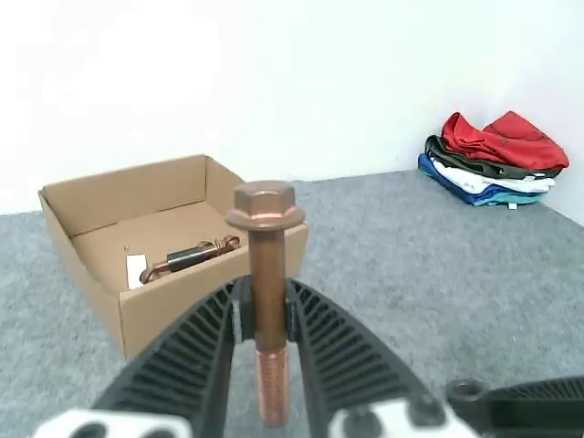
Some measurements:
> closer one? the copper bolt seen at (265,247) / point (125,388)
point (125,388)
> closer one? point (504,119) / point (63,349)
point (63,349)
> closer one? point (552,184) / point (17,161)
point (17,161)
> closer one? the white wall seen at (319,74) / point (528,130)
the white wall seen at (319,74)
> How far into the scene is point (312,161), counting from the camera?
61.5 cm
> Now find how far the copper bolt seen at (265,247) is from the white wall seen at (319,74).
47.7 cm
